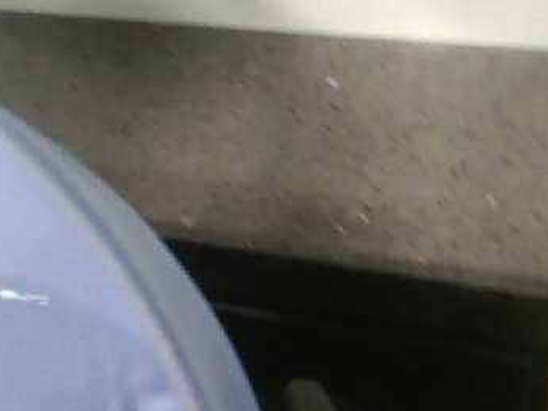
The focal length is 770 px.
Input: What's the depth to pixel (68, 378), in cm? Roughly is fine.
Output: roughly 15cm
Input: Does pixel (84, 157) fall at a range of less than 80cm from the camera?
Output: yes
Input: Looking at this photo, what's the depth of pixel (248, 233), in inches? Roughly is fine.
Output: roughly 13in
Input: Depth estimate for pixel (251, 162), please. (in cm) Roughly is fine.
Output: roughly 35cm
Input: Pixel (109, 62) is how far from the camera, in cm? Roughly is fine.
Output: roughly 39cm
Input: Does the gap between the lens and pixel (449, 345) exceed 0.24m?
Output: yes
